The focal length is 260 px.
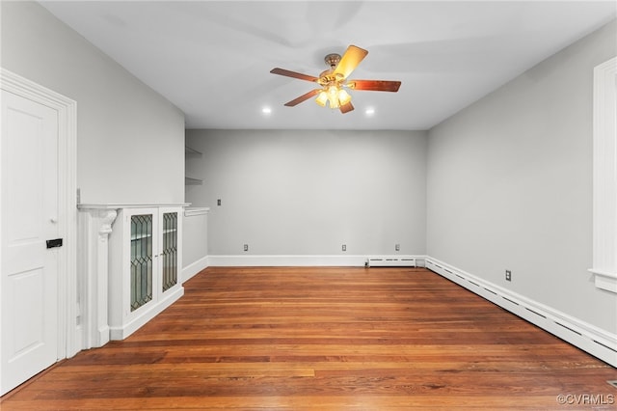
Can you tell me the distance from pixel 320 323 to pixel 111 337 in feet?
6.17

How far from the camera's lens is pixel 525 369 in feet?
6.19

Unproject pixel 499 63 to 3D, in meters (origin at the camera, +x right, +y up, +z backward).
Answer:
(1.88, 1.40, -2.54)

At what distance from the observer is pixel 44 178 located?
1.85 meters

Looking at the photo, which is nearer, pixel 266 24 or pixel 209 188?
pixel 266 24

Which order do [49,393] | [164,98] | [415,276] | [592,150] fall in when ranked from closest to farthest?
[49,393], [592,150], [164,98], [415,276]

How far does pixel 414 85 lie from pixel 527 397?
2.96 meters

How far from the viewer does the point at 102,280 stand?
7.13 feet

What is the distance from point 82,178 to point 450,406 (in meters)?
3.14

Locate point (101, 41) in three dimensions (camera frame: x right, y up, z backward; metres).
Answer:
(-1.77, 1.41, -2.21)

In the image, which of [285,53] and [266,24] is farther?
[285,53]

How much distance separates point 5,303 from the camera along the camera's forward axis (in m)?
1.61

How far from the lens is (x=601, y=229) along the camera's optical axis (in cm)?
203

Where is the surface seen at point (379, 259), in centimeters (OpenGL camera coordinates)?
(134, -101, -487)

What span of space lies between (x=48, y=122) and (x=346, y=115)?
11.2 feet

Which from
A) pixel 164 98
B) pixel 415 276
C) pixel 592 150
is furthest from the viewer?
pixel 415 276

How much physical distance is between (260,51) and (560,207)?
307cm

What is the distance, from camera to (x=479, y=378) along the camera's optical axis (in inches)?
70.4

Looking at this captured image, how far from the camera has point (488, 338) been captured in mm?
2316

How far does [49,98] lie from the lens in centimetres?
186

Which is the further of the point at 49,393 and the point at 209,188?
the point at 209,188

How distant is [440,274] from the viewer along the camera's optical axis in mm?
4395

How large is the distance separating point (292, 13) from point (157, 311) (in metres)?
3.10
